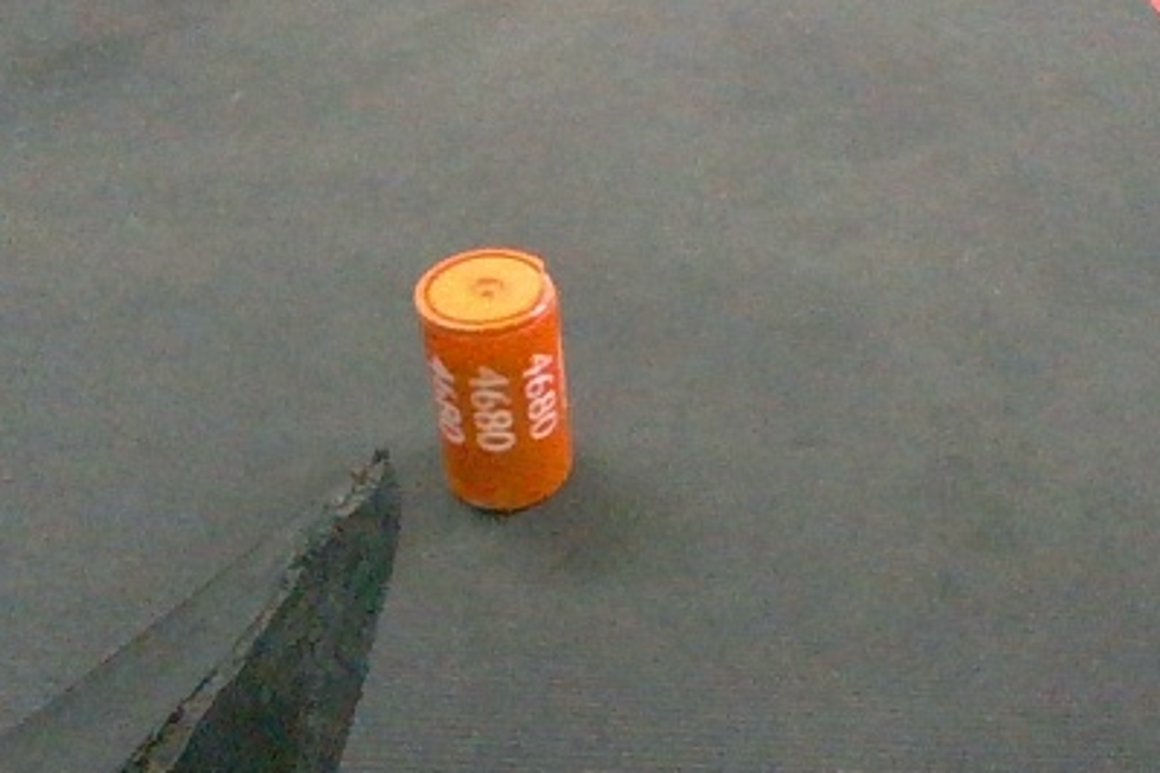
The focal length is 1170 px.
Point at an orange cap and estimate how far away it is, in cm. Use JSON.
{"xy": [495, 382], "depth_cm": 37.2}
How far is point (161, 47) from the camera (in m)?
0.773
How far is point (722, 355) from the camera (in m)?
0.487
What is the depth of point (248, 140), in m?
0.657
